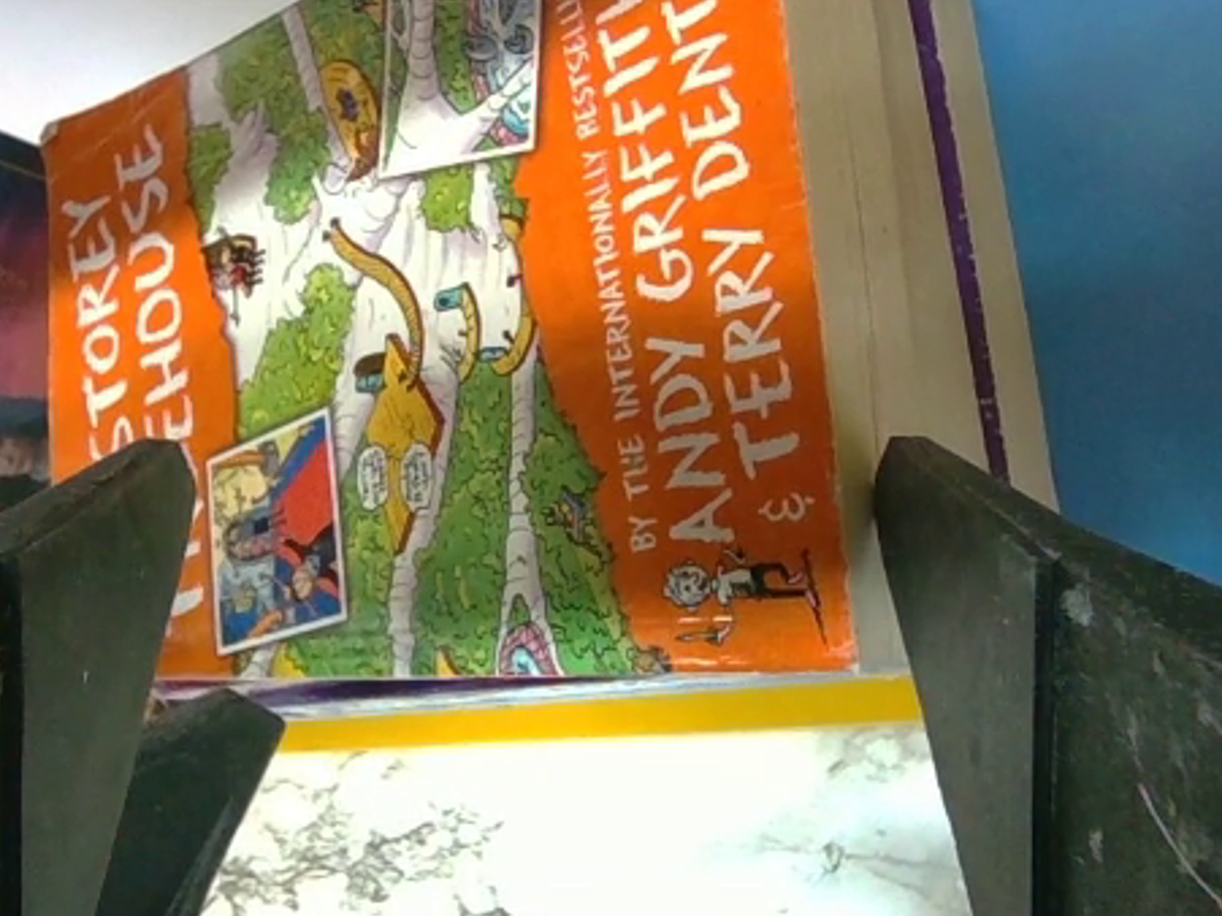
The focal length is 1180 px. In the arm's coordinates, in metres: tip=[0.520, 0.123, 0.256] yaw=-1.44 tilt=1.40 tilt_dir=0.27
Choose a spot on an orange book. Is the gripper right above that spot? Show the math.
Orange book: pixel (486, 239)
Where the gripper would land: (627, 500)
Gap right in the image ≈ -0.021 m
Gap up in the image ≈ 0.046 m
Image right, in the arm's axes = (cos(yaw), sin(yaw)) = (cos(-1.44), sin(-1.44)) = (0.130, -0.991)
Image up, in the arm's axes = (-sin(yaw), cos(yaw)) = (0.991, 0.130)
Move = gap right × image right + gap up × image up = -0.021 × (0.130, -0.991) + 0.046 × (0.991, 0.130) = (0.043, 0.027) m
Goal = tip + move = (0.520, 0.123) + (0.043, 0.027) = (0.563, 0.150) m
Distance to move = √(0.043² + 0.027²) = 0.051 m
Lined up (within 0.02 m)? 0.051 ≥ 0.02, so no
